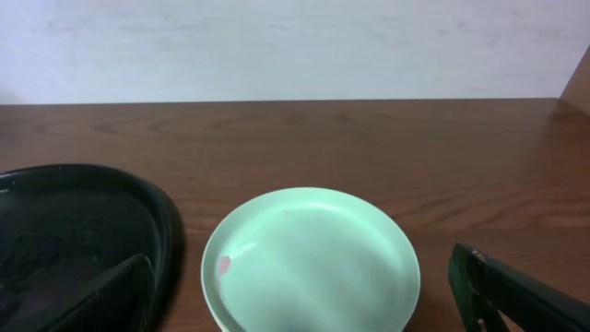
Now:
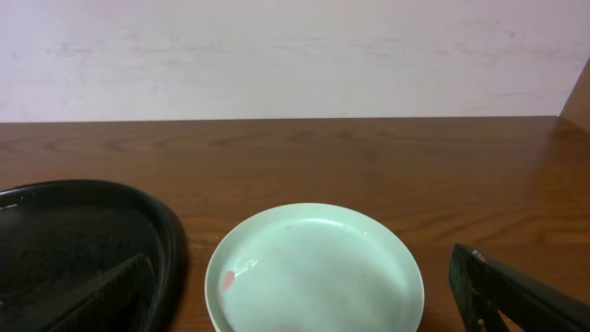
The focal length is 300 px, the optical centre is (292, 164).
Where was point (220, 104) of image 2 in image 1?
[215, 86]
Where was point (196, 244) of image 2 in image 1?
[193, 229]
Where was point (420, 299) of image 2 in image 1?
[416, 284]
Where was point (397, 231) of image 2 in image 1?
[394, 215]
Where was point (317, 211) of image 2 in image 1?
[314, 196]
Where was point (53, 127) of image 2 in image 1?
[43, 110]
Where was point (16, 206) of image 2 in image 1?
[7, 191]
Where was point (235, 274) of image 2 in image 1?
[232, 259]
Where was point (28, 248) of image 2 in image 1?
[22, 234]
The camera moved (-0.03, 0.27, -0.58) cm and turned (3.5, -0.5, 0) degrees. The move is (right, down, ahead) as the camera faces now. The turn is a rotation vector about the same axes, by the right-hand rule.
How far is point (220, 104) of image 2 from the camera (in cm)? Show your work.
Match in image 1: (215, 86)
Lens distortion: small
Without the rotation = (215, 86) rotated by (-3.5, 0.5, 0) degrees = (219, 105)
Shift in x = 219 − 220 = -1 px, too small to triangulate
Depth by eye ≈ 60.6 cm
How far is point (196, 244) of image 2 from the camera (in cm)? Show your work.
Match in image 1: (193, 229)
Lens distortion: small
Without the rotation = (193, 229) rotated by (-3.5, 0.5, 0) degrees = (194, 248)
Shift in y = 248 − 244 = 4 px, too small to triangulate
Depth by eye ≈ 33.3 cm
